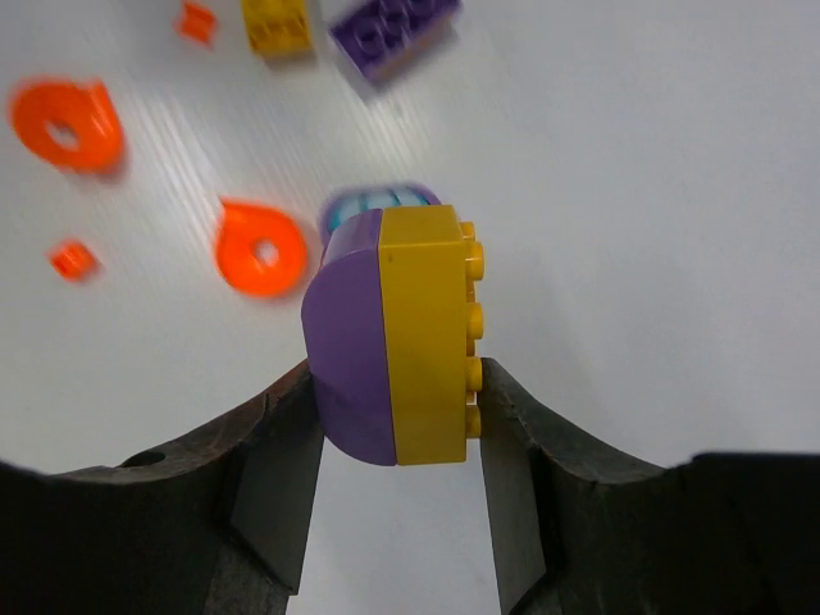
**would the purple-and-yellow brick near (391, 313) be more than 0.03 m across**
yes

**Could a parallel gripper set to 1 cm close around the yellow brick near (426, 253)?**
no

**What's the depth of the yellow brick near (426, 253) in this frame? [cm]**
roughly 10.9 cm

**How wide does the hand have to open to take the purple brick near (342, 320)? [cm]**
roughly 1.9 cm

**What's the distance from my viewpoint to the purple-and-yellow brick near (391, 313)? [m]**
roughly 0.116 m

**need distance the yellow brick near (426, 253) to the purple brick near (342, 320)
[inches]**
roughly 1.0 in

